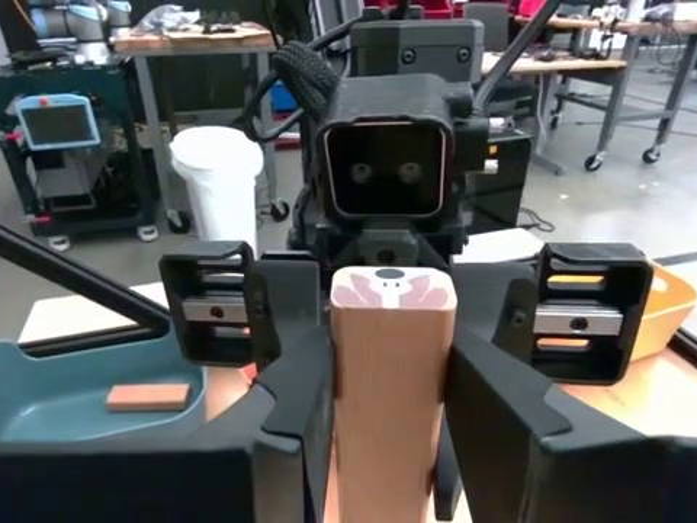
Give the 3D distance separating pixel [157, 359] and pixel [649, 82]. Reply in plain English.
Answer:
About 5079 millimetres.
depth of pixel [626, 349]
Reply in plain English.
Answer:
172 millimetres or so.
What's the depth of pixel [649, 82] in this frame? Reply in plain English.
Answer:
It's 4261 millimetres away.
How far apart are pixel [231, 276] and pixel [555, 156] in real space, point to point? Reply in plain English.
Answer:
3984 millimetres
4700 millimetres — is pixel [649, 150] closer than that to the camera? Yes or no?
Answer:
yes
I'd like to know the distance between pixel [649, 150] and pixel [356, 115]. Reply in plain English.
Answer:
~4197 millimetres
